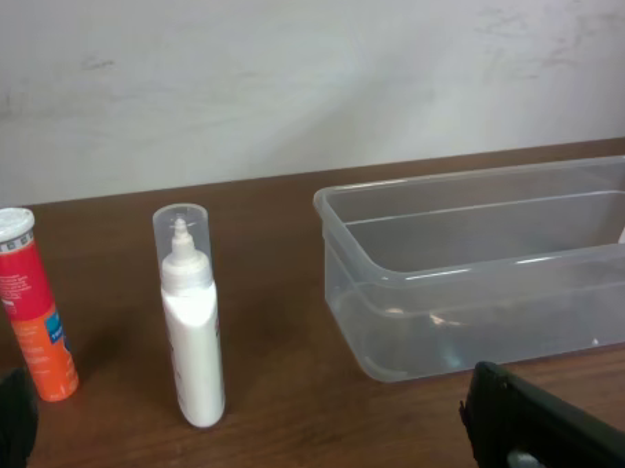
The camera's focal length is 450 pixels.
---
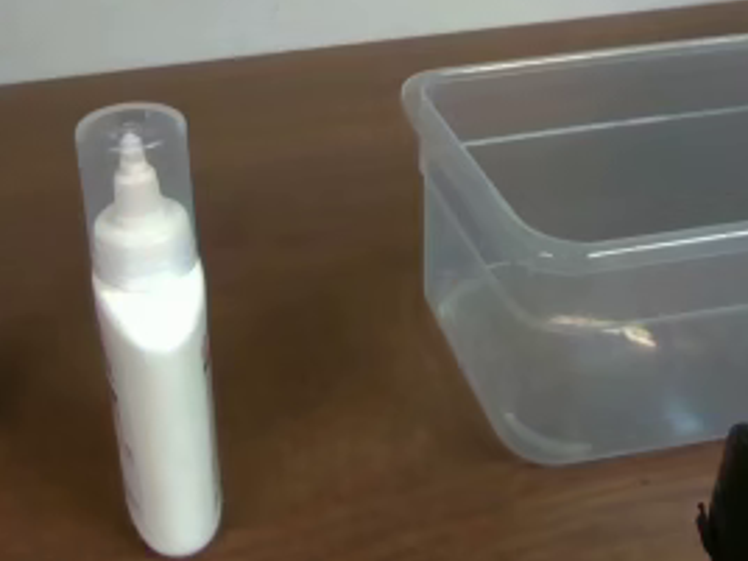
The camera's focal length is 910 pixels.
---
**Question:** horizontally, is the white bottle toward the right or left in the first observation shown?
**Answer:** left

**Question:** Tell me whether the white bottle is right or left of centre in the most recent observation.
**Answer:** left

